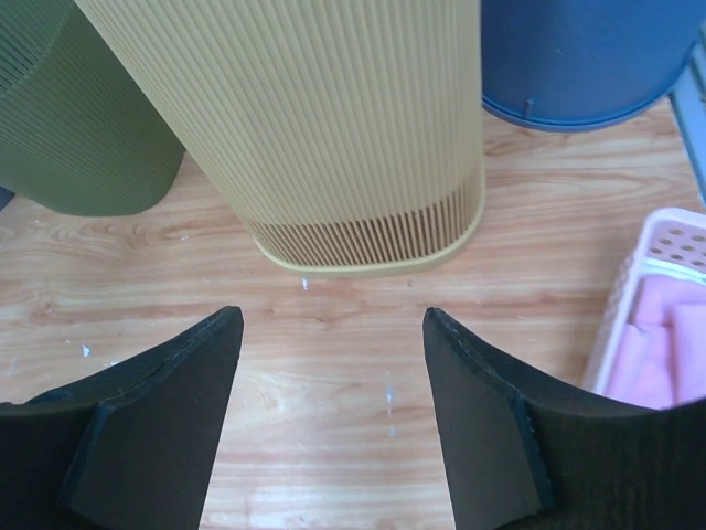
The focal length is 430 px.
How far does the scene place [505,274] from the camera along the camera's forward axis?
399 mm

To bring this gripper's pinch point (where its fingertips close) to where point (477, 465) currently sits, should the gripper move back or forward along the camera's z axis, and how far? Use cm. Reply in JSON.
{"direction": "back", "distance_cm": 5.9}

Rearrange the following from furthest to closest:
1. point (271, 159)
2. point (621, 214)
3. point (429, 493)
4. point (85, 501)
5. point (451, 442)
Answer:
point (621, 214), point (429, 493), point (271, 159), point (451, 442), point (85, 501)

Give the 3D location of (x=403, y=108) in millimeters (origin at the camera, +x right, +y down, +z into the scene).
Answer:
(29, -84, 234)

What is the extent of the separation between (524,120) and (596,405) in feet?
1.433

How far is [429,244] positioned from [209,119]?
0.214m

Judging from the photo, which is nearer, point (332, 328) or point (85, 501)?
point (85, 501)

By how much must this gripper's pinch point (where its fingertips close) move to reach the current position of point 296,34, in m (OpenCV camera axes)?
(-0.017, -0.119, 0.038)

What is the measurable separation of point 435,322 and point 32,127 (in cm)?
39.9

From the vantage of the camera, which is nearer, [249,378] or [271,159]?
[271,159]

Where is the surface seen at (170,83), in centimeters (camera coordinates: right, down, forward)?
(-9.1, -9.0, 21.5)

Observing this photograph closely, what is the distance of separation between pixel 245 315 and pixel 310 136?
9.62 inches

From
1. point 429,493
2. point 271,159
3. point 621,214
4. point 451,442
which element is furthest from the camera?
point 621,214

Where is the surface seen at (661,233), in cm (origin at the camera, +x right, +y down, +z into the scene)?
(23.0, -2.1, 31.3)

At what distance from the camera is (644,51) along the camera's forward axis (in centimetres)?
36.7

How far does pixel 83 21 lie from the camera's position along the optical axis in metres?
0.360

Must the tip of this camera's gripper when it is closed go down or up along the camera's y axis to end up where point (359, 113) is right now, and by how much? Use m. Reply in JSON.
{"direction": "up", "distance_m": 0.100}

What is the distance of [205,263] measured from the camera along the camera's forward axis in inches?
18.51

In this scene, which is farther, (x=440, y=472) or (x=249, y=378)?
(x=249, y=378)

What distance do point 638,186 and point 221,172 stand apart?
378 mm

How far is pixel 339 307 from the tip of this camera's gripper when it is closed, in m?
0.272

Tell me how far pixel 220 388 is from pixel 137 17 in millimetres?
161

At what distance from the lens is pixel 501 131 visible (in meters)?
0.454

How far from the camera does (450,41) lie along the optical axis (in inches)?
8.25

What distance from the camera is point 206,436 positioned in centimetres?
11.4

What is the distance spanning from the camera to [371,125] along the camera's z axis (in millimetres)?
241

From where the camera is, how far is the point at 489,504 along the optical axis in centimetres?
8.3
